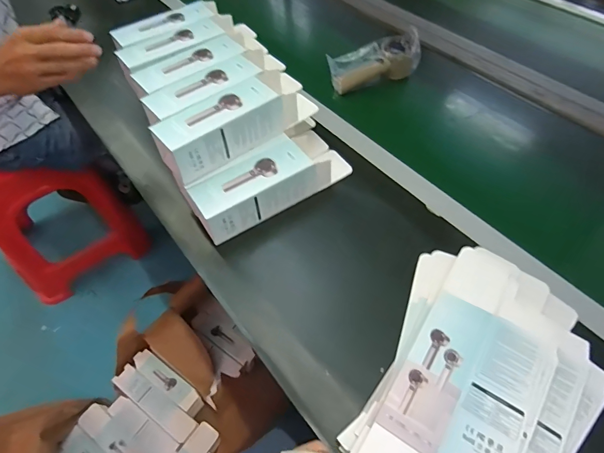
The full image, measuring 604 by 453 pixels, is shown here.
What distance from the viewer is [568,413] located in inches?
14.21

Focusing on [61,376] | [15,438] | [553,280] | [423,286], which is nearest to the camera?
[423,286]

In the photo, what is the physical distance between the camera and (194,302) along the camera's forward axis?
1135mm

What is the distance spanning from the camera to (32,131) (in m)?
0.901

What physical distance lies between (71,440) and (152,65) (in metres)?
0.926

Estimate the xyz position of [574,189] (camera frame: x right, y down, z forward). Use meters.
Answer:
(0.430, -0.059, 0.596)

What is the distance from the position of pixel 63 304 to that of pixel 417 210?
1259 millimetres

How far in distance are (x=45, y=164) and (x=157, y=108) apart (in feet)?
2.130

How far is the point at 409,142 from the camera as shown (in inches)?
29.57

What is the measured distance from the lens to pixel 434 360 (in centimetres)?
38.0

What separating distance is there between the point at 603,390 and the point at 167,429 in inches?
37.02

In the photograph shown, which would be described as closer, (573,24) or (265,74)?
(265,74)

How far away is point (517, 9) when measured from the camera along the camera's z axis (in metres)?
1.003

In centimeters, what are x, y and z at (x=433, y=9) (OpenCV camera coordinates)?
(39.1, -64.4, 112.2)

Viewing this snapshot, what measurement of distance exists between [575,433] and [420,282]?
0.199 metres

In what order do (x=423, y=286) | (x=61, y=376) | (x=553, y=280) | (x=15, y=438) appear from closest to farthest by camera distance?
1. (x=423, y=286)
2. (x=553, y=280)
3. (x=15, y=438)
4. (x=61, y=376)

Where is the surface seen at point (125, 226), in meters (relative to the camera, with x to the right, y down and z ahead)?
(-0.604, 0.001, 1.297)

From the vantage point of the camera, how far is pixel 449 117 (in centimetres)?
70.4

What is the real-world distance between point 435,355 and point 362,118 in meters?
0.550

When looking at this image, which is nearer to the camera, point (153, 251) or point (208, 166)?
point (208, 166)

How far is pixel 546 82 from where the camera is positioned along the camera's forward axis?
0.704m

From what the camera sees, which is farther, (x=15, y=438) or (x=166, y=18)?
(x=15, y=438)

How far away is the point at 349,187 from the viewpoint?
557 millimetres
